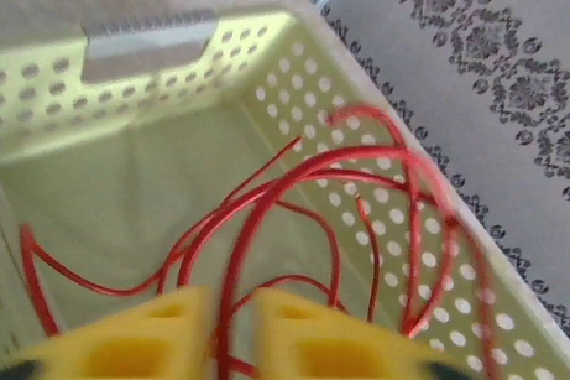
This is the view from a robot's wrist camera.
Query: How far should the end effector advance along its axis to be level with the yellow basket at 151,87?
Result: About 197mm
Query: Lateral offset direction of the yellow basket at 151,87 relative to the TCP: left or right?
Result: Left
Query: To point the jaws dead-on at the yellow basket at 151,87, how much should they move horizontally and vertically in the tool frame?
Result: 47mm to the left, 28mm down
